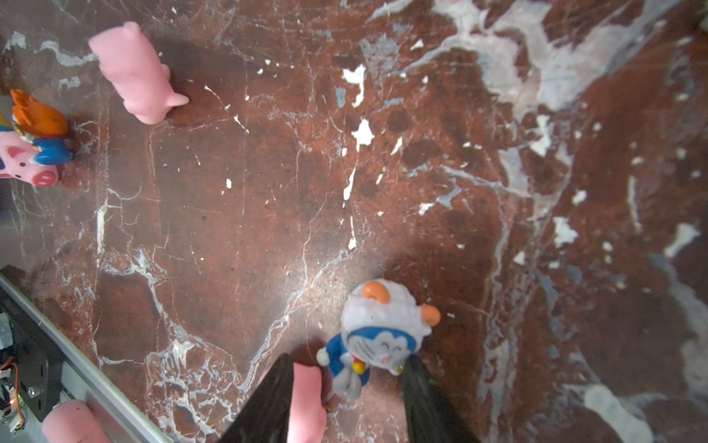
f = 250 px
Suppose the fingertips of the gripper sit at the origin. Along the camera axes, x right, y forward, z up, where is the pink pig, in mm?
-16, 16, -22
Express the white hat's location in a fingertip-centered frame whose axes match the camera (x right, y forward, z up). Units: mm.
14, -8, 21
